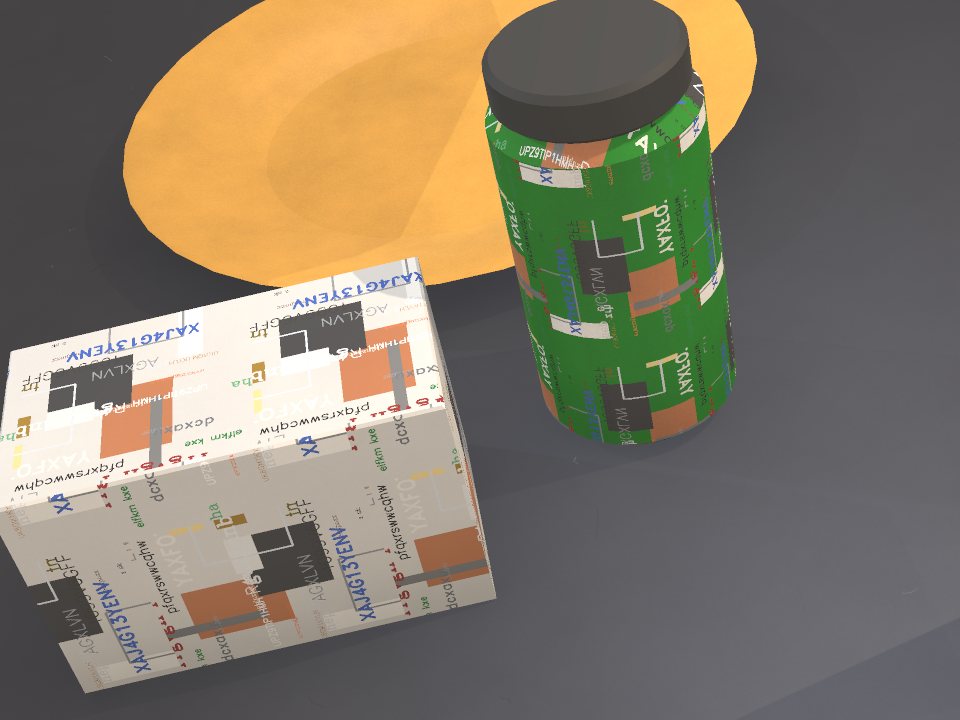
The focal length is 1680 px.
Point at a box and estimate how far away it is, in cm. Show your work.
Position in the image: (241, 477)
Endpoints: (191, 309), (270, 650)
Apparent span = √((270 − 191)² + (650 − 309)²) = 350 px
Physical span ≈ 10.0 cm
Depth = focal length × physical span / apparent span = 1680 × 10.0 / 350 = 48.0 cm
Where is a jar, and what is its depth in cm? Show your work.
Position in the image: (612, 216)
Endpoints: (508, 232), (717, 208)
Apparent span = √((717 − 508)² + (232 − 208)²) = 210 px
Physical span ≈ 5.9 cm
Depth = focal length × physical span / apparent span = 1680 × 5.9 / 210 = 47.2 cm
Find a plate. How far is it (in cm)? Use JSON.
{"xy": [356, 136], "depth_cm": 67.4}
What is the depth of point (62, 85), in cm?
76.1
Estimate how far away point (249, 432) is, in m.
0.438
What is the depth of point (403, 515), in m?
0.454
